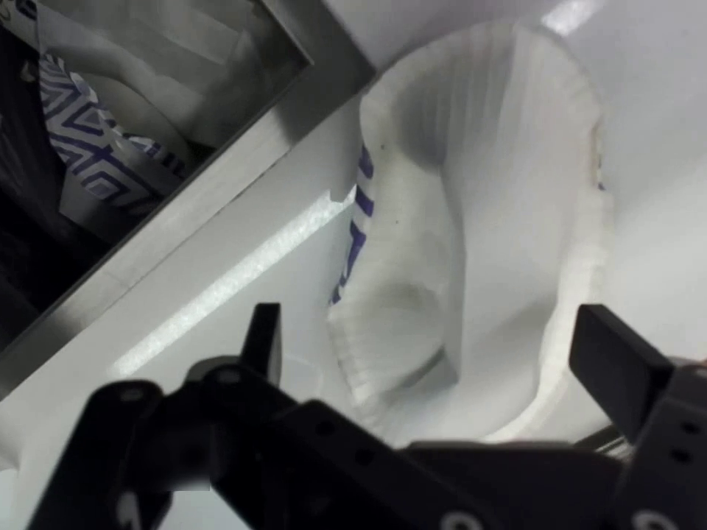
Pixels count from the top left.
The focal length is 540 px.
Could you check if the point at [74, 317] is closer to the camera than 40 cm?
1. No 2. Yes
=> 2
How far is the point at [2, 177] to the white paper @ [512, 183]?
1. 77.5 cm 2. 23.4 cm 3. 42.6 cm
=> 3
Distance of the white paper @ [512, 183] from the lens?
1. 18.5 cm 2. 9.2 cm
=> 1
